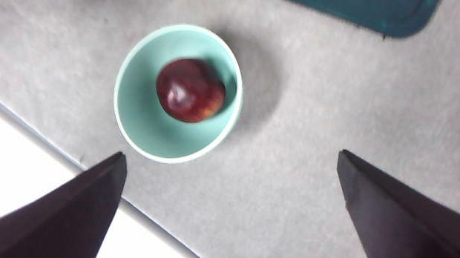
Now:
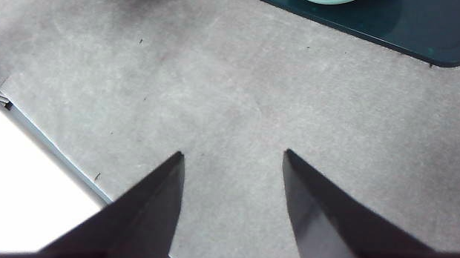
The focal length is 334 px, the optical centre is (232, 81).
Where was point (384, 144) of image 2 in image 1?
[341, 114]
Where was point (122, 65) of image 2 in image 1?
[90, 48]
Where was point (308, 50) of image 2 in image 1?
[271, 26]
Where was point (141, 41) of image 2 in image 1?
[106, 21]
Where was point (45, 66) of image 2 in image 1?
[12, 51]
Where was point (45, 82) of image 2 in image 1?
[15, 69]
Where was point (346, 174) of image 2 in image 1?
[308, 143]
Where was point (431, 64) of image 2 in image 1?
[384, 37]
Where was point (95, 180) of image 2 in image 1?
[80, 161]
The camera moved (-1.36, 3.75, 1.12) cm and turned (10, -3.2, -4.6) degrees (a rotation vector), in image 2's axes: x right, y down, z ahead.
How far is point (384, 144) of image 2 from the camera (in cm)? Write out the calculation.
In image 1: (341, 114)
Lens distortion: small
Without the rotation = (341, 114) rotated by (-10, 3.2, 4.6) degrees = (361, 186)
Disparity in y = 186 - 144 = 42 px
Pixels from centre = 186 - 81 = 105 px
Depth = (focal length * move down - pixels from centre * move ahead) / disparity = (334 * 3.75 - 105 * 1.12) / 42 = (1252.5 - 117.6) / 42 = 1134.9 / 42 = 27.0 cm
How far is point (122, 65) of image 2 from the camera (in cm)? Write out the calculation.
In image 1: (90, 48)
Lens distortion: small
Without the rotation = (90, 48) rotated by (-10, 3.2, 4.6) degrees = (113, 96)
Disparity in y = 96 - 65 = 31 px
Pixels from centre = 96 - 81 = 15 px
Depth = (focal length * move down - pixels from centre * move ahead) / disparity = (334 * 3.75 - 15 * 1.12) / 31 = (1252.5 - 16.8) / 31 = 1235.7 / 31 = 39.9 cm
